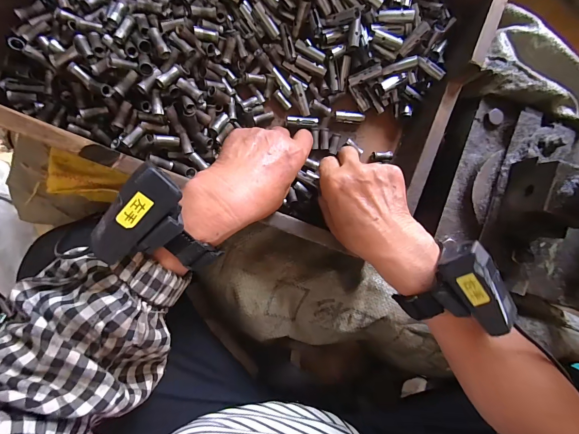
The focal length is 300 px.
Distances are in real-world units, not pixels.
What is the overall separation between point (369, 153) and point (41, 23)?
36.1cm

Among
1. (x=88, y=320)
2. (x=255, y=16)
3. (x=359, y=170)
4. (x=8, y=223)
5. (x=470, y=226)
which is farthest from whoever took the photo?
(x=8, y=223)

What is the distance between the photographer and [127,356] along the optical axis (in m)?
0.251

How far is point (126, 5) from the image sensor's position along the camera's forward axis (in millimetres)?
275

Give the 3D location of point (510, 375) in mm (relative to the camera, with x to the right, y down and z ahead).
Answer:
(177, 127, 247)

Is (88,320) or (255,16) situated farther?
(255,16)

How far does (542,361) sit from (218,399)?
32.1 cm

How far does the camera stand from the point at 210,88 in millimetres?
307

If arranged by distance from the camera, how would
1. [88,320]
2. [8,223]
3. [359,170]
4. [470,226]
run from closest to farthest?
[88,320] < [359,170] < [470,226] < [8,223]

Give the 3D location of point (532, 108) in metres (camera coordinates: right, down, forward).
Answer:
(0.286, -0.128, 0.359)

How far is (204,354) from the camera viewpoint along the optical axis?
1.251 feet

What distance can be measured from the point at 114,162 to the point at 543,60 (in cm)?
48.8

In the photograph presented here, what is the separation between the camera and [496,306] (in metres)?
0.225

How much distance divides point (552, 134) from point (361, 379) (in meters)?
0.629

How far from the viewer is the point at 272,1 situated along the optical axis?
0.321 meters

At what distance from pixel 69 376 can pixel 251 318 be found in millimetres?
186

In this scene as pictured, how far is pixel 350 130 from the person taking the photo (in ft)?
1.227

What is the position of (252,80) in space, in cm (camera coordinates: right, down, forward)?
(-4.1, -15.1, 33.1)

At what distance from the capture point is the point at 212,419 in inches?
11.99

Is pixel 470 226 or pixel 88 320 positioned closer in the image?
pixel 88 320

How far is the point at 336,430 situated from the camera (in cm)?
32.4

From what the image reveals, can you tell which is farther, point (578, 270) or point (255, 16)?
point (578, 270)

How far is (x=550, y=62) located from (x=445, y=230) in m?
0.231
